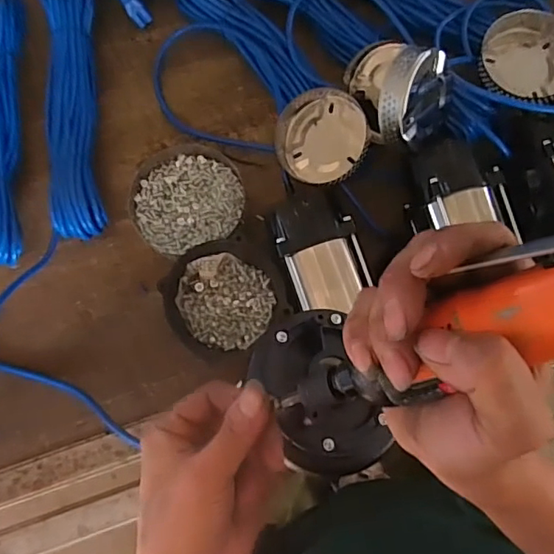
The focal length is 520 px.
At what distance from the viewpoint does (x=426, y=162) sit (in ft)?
1.82

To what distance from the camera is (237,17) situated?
0.66 metres

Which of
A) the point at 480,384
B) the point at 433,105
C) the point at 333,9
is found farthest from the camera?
the point at 333,9

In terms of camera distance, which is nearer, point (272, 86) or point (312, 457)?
point (312, 457)

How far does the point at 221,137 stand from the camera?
2.204 ft

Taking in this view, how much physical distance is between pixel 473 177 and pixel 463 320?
391 millimetres

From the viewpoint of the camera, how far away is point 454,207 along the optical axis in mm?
550

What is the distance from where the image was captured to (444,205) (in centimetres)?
53.4

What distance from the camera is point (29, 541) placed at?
0.61 m

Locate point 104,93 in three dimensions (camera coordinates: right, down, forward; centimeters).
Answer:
(-22.3, -24.1, 70.1)

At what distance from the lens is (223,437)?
0.29 metres

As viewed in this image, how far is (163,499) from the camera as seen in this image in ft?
0.95

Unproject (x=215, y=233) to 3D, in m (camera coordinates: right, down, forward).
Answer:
(-0.070, -0.052, 0.628)

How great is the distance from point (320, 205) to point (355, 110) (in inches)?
4.76

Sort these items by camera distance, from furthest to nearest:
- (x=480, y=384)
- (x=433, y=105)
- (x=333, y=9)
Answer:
(x=333, y=9), (x=433, y=105), (x=480, y=384)

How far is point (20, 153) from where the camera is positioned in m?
0.68

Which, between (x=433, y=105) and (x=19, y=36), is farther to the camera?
(x=19, y=36)

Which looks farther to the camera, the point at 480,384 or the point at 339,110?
the point at 339,110

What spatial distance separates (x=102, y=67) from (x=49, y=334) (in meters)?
0.35

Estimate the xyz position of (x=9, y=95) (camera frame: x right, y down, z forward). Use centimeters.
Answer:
(-33.3, -23.0, 68.2)

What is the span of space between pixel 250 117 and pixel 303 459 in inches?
18.14

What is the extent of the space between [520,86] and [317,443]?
471 mm

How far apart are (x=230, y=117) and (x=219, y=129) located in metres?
0.02
